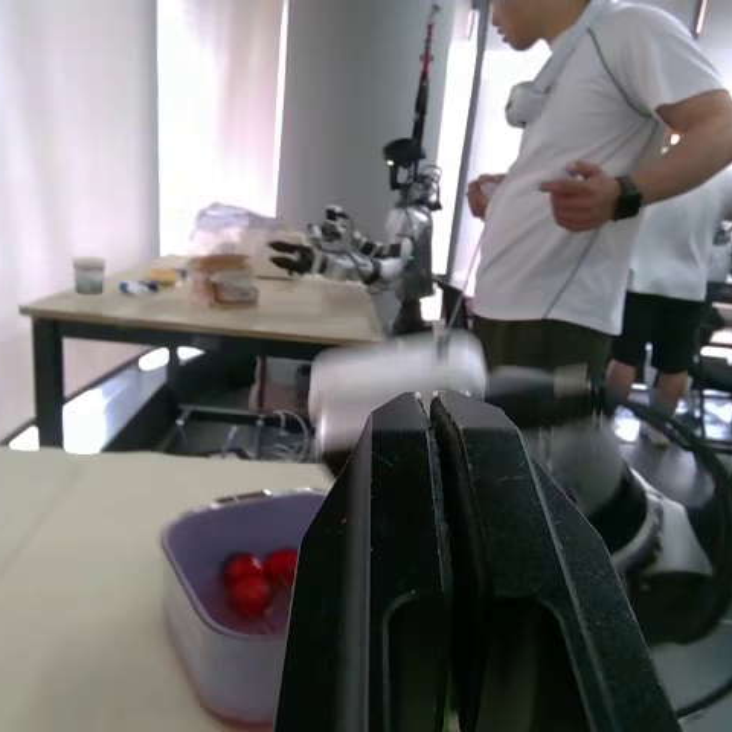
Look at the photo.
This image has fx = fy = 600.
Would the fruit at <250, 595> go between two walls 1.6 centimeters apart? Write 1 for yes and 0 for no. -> 0
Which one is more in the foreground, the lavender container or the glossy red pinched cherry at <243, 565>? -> the lavender container
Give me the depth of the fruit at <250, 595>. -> 40.6 centimeters
